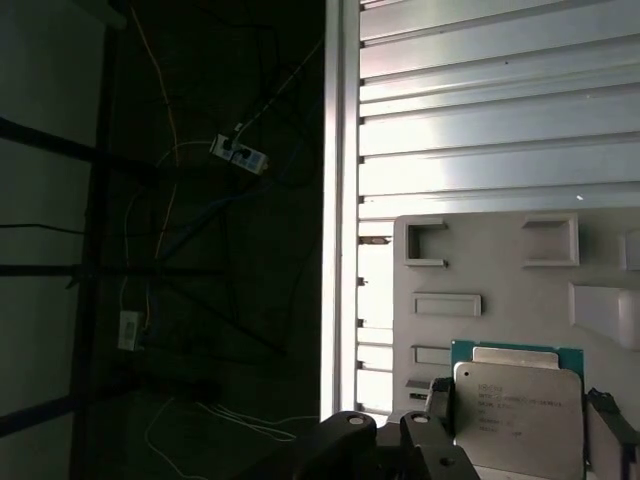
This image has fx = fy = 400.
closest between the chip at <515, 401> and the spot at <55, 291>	The chip at <515, 401>
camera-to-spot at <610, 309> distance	19.6 centimeters
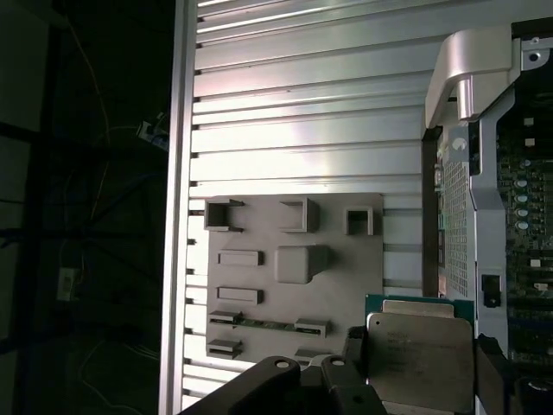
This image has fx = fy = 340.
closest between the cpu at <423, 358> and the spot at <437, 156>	The cpu at <423, 358>
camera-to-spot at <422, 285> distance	34.0 centimeters
